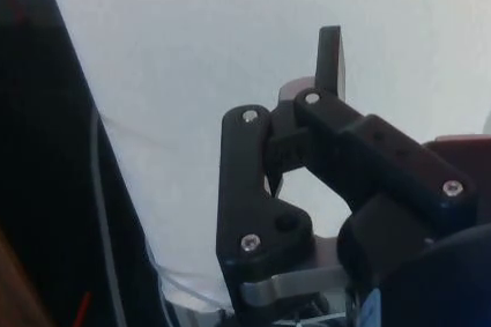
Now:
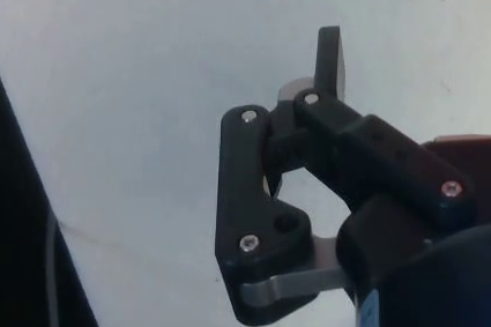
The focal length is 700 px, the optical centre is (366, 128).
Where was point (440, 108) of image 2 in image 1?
[422, 22]
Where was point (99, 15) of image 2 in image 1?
out of view
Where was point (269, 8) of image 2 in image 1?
out of view
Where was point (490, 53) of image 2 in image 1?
out of view
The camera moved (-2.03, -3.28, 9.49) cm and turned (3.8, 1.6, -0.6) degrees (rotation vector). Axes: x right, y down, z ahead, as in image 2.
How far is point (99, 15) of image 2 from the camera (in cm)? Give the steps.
Match in image 1: out of view, so can't triangulate
Depth ≈ 44.3 cm
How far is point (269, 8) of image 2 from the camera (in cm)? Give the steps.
Match in image 1: out of view, so can't triangulate
Depth ≈ 43.4 cm
